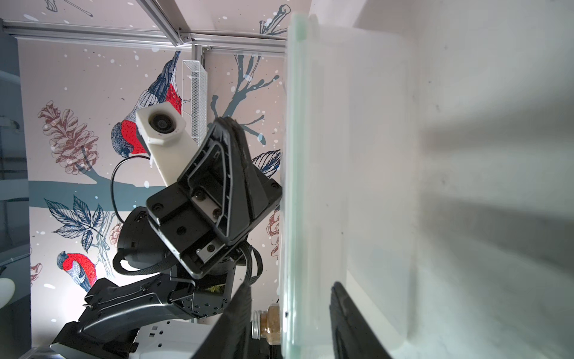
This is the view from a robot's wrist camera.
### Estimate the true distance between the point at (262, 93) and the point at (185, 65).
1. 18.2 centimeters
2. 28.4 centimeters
2

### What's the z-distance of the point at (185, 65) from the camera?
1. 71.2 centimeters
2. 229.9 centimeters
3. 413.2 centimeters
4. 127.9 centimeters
1

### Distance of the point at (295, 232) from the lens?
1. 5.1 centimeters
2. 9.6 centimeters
2

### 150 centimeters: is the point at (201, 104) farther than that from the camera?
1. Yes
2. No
2

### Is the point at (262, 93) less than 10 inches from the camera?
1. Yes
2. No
2

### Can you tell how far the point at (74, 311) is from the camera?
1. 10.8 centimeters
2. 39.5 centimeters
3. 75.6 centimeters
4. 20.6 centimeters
3

